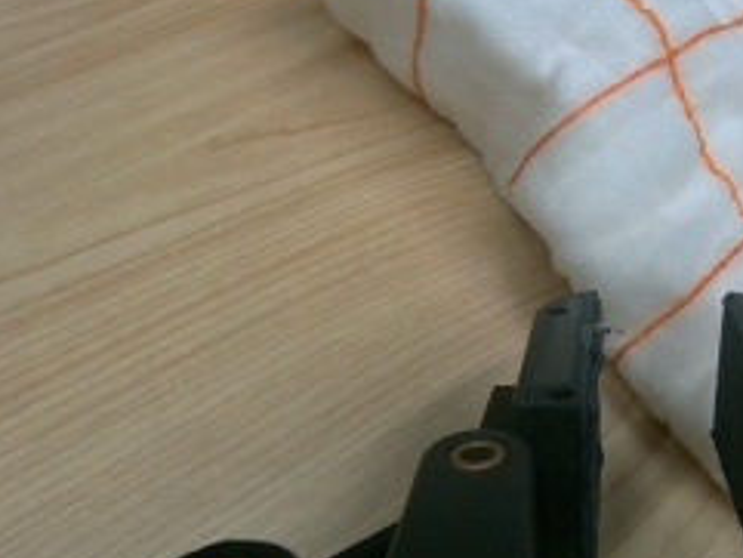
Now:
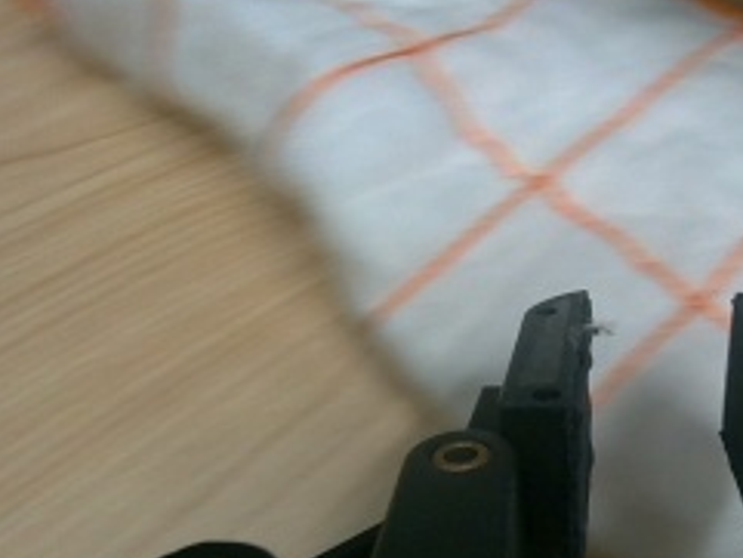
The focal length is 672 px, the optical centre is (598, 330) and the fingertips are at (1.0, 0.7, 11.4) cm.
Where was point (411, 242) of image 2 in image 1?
[657, 274]
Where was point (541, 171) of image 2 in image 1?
out of view
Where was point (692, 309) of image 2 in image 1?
out of view
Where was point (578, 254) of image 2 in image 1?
out of view
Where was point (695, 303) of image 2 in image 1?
out of view
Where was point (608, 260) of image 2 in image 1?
out of view
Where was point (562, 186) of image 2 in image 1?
out of view
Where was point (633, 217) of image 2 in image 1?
out of view
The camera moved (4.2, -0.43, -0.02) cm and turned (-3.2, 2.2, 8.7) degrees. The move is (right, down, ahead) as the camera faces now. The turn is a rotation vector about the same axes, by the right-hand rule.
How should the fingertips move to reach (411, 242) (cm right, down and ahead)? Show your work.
Same point in image 1: (657, 274)
Lens distortion: small
Corrected for the turn = (657, 274) rotated by (3.2, -2.2, -8.7) degrees = (619, 230)
Parallax in x = 619 - 411 = 208 px
Pixels from centre = 619 - 598 = 21 px
Depth = (focal length * move right - pixels from centre * move ahead) / parallax = (672 * 4.2 - 21 * (-0.02)) / 208 = (2822.4 - (-0.42)) / 208 = 2822.82 / 208 = 13.6 cm
Right of the camera = (x - centre x) * depth / focal length = (411 - 598) * 13.6 / 672 = -3.8 cm
Down from the camera = (y - centre y) * depth / focal length = (242 - 330) * 13.6 / 672 = -1.8 cm
From the fingertips = (right, down, depth) - fingertips = (-3.8, -1.8, 13.6) - (1.0, 0.7, 11.4) = (-4.8, -2.5, 2.2) cm
Would closing now pinch that exact spot? no
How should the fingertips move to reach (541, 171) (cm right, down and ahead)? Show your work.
Same point in image 1: out of view, so can't triangulate
Depth by eye: about 14.9 cm
Right of the camera = (x - centre x) * depth / focal length = (541 - 598) * 14.9 / 672 = -1.3 cm
Down from the camera = (y - centre y) * depth / focal length = (171 - 330) * 14.9 / 672 = -3.5 cm
From the fingertips = (right, down, depth) - fingertips = (-1.3, -3.5, 14.9) - (1.0, 0.7, 11.4) = (-2.3, -4.2, 3.5) cm
Would closing now pinch that exact spot? no
